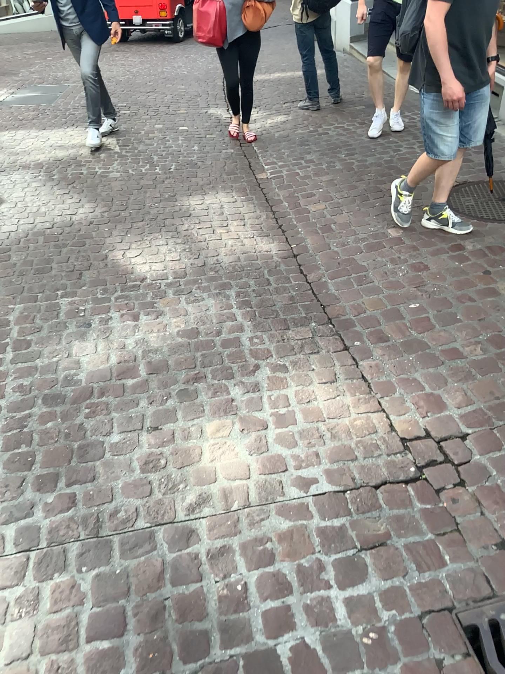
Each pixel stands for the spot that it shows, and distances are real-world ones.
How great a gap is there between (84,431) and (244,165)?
3.00 meters

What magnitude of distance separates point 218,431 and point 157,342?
0.62 meters

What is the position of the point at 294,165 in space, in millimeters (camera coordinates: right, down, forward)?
(336, -1274, 4355)

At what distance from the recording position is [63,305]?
2.73m

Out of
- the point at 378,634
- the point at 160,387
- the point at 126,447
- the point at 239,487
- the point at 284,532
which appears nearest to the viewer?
the point at 378,634

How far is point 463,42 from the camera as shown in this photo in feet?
8.43

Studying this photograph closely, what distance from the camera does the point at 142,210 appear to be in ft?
12.1

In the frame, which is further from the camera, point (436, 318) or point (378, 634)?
point (436, 318)

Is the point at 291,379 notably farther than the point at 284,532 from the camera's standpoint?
Yes

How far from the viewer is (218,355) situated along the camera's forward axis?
7.75 ft

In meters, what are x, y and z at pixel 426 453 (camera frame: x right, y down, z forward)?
(0.59, 0.41, 1.87)

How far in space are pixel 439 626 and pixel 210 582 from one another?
23.6 inches

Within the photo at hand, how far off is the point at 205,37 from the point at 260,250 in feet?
7.73

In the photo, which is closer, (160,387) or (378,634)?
(378,634)

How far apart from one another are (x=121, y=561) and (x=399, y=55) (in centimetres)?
257

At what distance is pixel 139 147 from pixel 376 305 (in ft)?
10.5

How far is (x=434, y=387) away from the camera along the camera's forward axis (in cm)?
213

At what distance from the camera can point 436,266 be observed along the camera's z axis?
2842 mm

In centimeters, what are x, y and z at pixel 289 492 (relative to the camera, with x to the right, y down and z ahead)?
(12, 51, 176)

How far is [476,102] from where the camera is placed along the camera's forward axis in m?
2.75

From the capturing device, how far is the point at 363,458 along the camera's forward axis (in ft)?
6.14

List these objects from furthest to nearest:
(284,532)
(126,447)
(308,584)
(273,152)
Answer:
(273,152) → (126,447) → (284,532) → (308,584)

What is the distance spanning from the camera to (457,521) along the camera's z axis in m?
1.65
